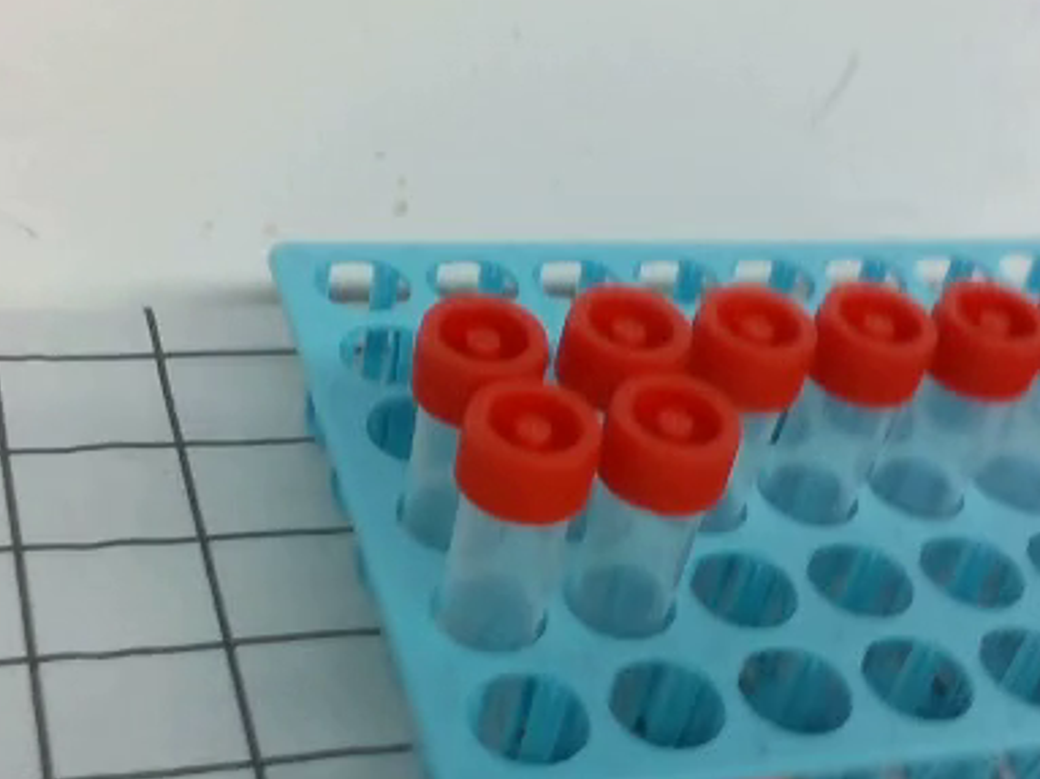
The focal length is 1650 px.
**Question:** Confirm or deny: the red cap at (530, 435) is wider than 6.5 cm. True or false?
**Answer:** False.

